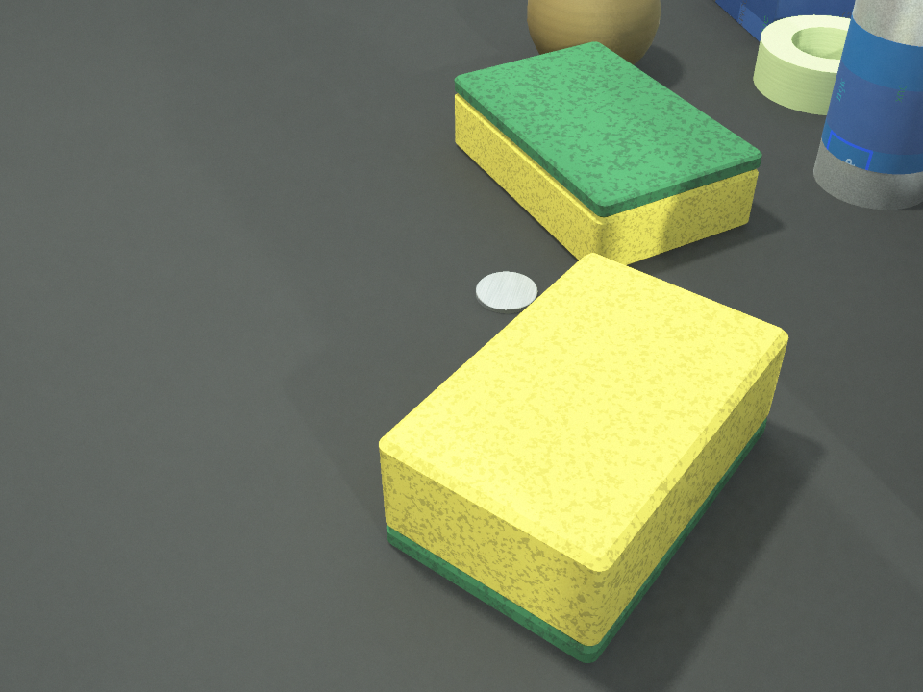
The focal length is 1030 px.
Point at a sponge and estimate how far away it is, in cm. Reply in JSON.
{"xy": [605, 153], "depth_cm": 34.8}
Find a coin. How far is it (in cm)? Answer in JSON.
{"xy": [506, 292], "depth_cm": 33.5}
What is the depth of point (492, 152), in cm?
38.2
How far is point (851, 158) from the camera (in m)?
0.367
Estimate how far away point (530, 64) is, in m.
0.399
